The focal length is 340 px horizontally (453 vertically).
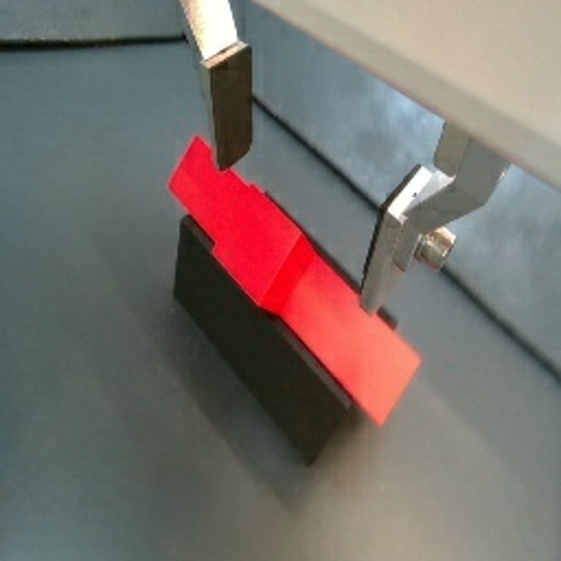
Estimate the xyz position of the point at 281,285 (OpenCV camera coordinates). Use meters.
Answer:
(0.004, 0.001, 0.158)

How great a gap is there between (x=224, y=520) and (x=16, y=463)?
0.10 m

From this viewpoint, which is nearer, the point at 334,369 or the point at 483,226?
the point at 334,369

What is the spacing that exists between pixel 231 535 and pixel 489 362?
24.7 cm

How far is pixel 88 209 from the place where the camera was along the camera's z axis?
248 millimetres

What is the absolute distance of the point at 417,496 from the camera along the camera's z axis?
0.20m

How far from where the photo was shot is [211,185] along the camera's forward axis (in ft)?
0.65

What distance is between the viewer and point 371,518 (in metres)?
0.19

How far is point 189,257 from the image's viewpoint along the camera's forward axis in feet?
0.67

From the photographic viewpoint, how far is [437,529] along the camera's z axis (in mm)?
194

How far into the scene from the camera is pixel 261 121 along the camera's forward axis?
1.352ft

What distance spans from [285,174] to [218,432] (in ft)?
0.76

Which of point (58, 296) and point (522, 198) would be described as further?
point (522, 198)

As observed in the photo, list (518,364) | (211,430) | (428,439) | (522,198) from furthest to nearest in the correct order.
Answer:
(522,198)
(518,364)
(428,439)
(211,430)

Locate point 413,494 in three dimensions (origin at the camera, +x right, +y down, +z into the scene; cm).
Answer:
(8.3, 9.4, 20.2)

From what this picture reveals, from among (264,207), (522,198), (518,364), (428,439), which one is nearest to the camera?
(264,207)

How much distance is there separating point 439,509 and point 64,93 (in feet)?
1.29

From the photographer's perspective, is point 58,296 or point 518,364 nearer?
point 58,296

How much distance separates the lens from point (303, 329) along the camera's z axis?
0.566 feet

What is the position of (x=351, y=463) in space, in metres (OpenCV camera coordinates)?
(0.046, 0.080, 0.201)

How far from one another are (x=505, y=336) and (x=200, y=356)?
0.29 meters

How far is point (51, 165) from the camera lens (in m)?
0.26

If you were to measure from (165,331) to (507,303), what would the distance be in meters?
0.31
